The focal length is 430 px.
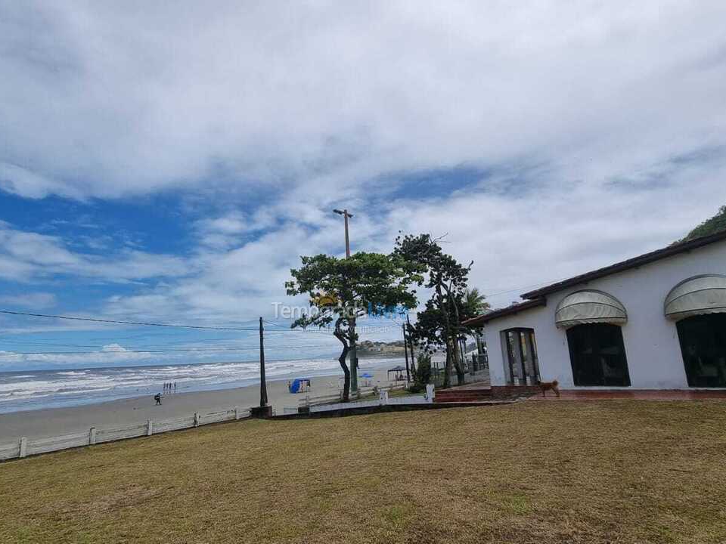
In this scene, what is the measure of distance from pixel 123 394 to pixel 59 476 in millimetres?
40090

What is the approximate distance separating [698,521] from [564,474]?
187cm

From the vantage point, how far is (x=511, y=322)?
55.6 ft

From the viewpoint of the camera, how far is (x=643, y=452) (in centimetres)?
708

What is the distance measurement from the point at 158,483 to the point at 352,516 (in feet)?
15.2

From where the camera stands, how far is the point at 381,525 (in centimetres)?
493

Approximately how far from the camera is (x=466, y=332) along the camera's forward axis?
95.6ft

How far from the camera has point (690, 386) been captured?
13.2 metres

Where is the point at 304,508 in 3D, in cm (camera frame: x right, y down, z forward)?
(-80, 318, 569)

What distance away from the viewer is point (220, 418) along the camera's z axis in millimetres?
19566

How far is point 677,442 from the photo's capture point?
295 inches

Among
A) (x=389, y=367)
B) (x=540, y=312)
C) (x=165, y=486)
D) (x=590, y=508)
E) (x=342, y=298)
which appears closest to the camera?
(x=590, y=508)

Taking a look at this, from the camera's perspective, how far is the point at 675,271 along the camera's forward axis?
13.7 metres

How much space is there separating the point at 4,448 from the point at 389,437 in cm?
1218

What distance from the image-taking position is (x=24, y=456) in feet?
42.9

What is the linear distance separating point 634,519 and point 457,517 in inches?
72.2

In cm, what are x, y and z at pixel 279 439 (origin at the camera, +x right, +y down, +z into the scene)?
(-240, 477, 1205)

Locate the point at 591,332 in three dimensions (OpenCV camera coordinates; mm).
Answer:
(7793, 2104, 15062)

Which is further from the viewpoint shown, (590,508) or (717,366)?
(717,366)

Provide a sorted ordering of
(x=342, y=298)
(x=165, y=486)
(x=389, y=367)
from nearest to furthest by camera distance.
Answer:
1. (x=165, y=486)
2. (x=342, y=298)
3. (x=389, y=367)

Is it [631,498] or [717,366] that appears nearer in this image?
[631,498]

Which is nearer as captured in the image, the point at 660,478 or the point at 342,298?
the point at 660,478

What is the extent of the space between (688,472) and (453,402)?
9.87 meters
